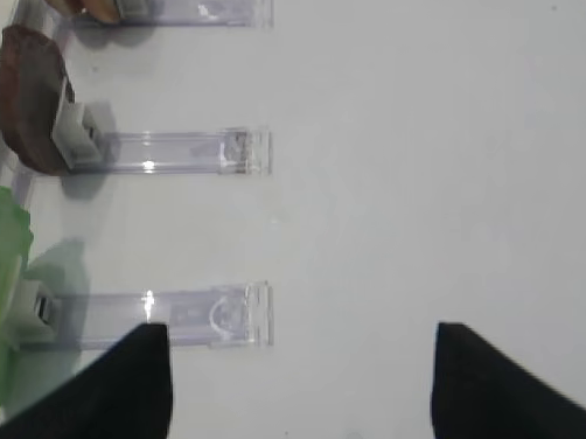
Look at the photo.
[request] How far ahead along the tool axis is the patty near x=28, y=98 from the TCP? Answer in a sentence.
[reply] For the fingertips to be even with the patty near x=28, y=98, the arm must advance 23.9 cm.
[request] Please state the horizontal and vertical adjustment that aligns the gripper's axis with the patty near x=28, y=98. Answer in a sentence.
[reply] The alignment correction needed for the patty near x=28, y=98 in the gripper's own frame is 15.8 cm to the left and 2.3 cm up.
